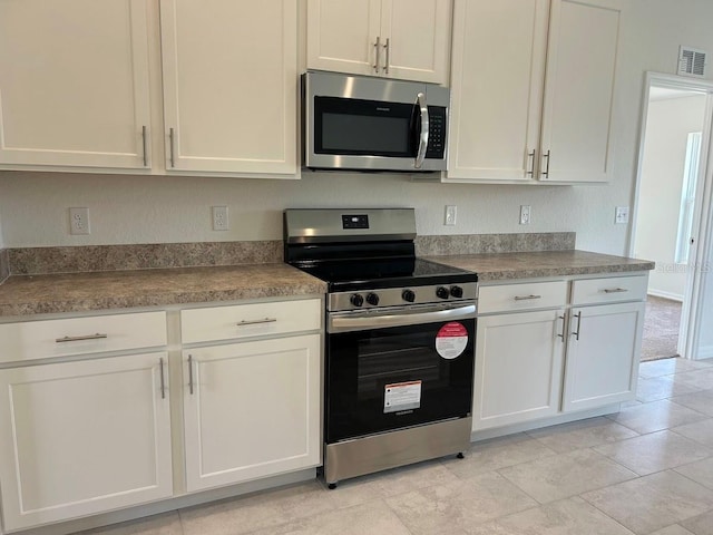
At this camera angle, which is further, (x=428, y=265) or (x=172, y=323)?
(x=428, y=265)

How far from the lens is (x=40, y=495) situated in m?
1.91

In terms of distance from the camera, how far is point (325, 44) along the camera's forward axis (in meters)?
2.35

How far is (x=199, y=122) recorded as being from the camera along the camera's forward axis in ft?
7.16

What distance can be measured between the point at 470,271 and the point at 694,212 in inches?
104

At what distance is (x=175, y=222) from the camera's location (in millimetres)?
2514

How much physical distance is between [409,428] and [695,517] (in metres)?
1.24

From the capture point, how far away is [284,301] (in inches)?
85.1

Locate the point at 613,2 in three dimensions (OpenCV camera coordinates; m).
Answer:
(1.48, -1.52, 3.05)

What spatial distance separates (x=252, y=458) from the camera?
87.1 inches

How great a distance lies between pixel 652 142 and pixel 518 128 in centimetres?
443

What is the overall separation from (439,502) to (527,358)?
0.89 metres

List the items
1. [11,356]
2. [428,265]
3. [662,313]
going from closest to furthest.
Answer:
1. [11,356]
2. [428,265]
3. [662,313]

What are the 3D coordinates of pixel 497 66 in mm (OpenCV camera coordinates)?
(732, -1045, 2748)

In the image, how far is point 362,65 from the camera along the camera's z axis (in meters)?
2.43

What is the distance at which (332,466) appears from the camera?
234cm

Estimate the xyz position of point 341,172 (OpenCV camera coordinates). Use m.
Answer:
(-0.08, -0.50, 2.77)

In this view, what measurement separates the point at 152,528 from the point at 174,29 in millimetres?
1979

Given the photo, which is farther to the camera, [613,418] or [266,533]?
[613,418]

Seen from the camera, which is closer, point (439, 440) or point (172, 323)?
point (172, 323)

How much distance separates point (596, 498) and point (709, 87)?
317 cm

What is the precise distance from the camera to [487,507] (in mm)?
2264

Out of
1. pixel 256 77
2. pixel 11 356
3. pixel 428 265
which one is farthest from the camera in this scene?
pixel 428 265
